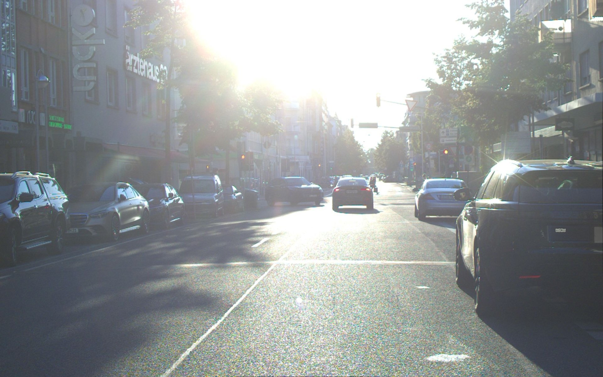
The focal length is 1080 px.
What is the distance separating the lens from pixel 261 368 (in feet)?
27.6

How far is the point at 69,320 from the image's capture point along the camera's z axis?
11686 millimetres

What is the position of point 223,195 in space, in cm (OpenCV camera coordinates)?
(-302, 41, 4251)

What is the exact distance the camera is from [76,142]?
1331 inches

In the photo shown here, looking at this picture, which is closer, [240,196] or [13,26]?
[13,26]

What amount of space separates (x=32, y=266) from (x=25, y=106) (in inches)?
509

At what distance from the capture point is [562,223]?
10.4 meters

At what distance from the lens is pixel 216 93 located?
129 ft

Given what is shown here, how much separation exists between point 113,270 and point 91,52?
79.1 feet

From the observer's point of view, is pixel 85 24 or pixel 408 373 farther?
pixel 85 24

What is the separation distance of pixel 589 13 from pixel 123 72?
20155mm

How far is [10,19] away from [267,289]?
770 inches

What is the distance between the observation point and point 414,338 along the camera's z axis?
1005cm

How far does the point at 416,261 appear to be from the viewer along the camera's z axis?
18580 mm

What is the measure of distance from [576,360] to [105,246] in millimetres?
17473

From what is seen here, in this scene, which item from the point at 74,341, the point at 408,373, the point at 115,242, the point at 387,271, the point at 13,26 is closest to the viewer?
the point at 408,373

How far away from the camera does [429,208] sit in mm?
35852

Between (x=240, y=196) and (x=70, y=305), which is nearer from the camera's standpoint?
(x=70, y=305)

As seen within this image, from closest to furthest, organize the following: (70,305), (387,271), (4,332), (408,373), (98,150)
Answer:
(408,373) → (4,332) → (70,305) → (387,271) → (98,150)

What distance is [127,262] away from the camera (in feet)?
64.5

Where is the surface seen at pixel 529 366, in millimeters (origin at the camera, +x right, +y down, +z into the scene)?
(1838, 1442, 8584)

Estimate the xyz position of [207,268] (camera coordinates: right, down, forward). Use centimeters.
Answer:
(-149, 135, 1743)

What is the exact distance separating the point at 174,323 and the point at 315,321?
4.75ft
